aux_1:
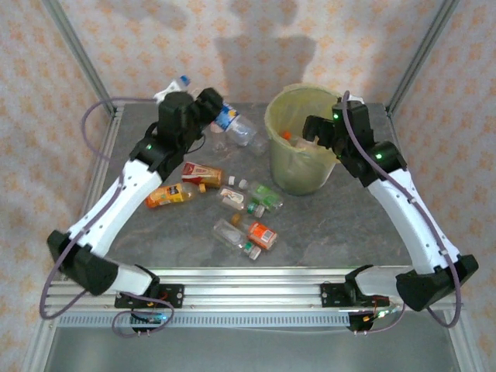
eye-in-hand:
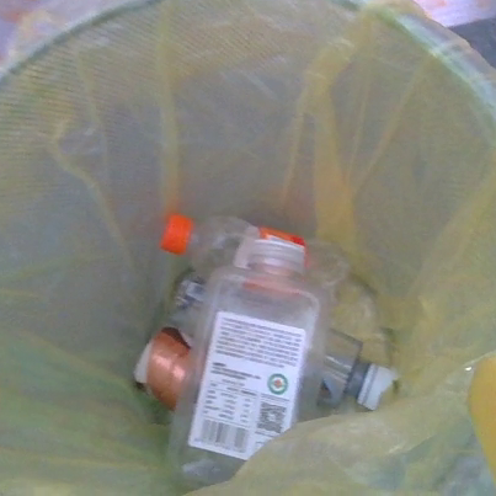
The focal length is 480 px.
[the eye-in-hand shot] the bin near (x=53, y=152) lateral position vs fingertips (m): 0.097 to the left
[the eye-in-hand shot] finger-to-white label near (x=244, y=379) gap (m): 0.218
